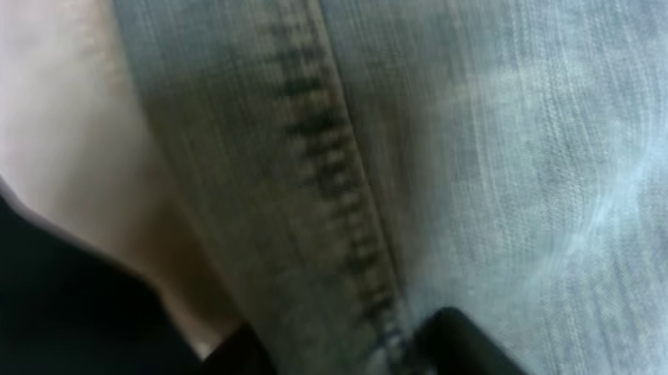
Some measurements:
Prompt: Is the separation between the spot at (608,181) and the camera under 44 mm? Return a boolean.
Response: false

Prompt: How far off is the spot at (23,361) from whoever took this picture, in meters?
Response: 0.119 m

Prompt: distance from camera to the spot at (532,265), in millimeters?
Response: 91 mm

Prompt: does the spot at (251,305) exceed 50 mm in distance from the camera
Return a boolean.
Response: true

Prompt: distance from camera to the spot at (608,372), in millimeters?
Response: 98 mm

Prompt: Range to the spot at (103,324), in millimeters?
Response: 114 mm

